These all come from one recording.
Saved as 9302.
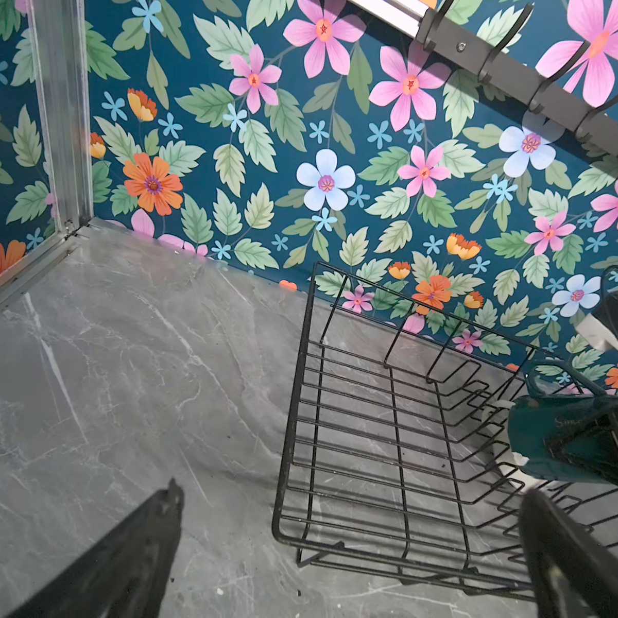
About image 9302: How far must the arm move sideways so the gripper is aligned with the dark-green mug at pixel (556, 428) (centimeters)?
right 20.5 centimeters
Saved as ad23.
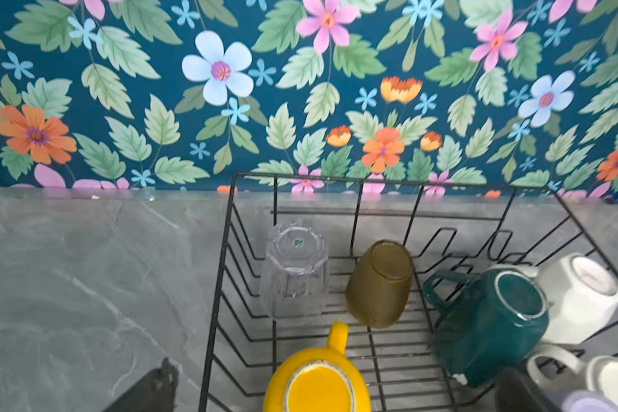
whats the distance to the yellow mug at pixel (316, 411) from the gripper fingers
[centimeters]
16.3 centimeters
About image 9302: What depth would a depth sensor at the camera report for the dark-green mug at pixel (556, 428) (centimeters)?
33.7 centimeters
